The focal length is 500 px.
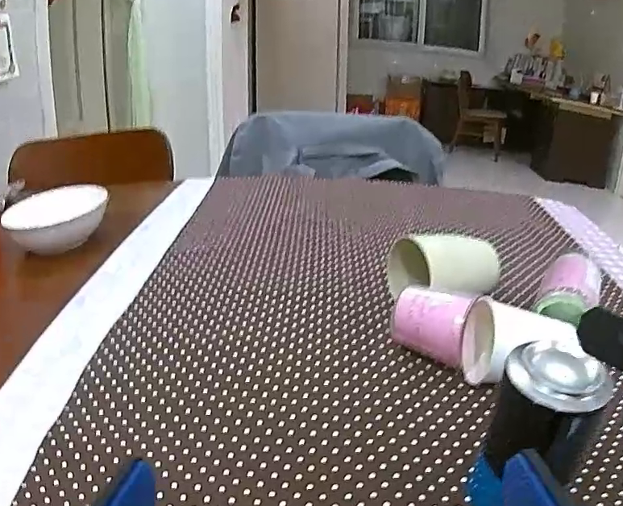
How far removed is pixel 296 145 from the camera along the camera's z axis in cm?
115.2

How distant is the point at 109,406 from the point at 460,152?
4709 millimetres

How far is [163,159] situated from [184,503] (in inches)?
36.09

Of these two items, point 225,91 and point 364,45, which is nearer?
point 225,91

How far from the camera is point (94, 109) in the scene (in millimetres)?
2331

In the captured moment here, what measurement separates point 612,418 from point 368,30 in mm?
5324

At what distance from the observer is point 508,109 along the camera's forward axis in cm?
478.5

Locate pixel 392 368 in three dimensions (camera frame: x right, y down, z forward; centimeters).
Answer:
(7.1, 9.9, 41.6)

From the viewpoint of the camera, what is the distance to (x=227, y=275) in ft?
1.897

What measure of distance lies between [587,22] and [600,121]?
1.413m

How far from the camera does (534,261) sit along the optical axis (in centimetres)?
63.9

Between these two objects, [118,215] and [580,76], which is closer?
[118,215]

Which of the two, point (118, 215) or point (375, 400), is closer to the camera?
point (375, 400)

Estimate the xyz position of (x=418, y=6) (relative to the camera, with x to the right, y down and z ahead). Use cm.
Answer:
(112.4, -273.9, 487.1)

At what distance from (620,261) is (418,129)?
2.043ft

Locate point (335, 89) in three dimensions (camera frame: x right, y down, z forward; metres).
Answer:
(0.193, -1.389, 4.015)

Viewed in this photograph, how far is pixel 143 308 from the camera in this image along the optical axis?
0.507 metres

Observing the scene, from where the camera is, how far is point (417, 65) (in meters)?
5.119

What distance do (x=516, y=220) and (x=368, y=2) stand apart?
16.029 ft

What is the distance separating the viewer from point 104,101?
2.334 metres

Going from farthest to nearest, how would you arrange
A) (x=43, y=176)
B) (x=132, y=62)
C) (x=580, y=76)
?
(x=580, y=76), (x=132, y=62), (x=43, y=176)

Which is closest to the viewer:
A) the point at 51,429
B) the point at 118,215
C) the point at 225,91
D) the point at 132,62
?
the point at 51,429

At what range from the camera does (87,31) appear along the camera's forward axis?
2.159 m
